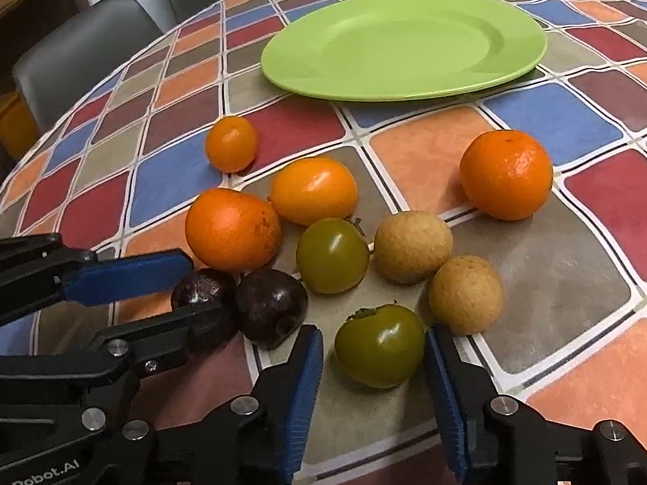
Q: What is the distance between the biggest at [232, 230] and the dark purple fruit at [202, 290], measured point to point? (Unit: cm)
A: Straight line: 2.6 centimetres.
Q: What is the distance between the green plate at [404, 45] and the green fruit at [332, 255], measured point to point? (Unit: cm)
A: Straight line: 20.9 centimetres.
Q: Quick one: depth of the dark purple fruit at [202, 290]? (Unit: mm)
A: That's 131 millimetres.
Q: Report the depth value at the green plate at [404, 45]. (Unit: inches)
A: Looks like 10.5 inches.
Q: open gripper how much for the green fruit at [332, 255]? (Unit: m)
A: Looks like 0.028 metres.
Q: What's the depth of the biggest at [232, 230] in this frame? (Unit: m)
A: Roughly 0.133 metres from the viewpoint.
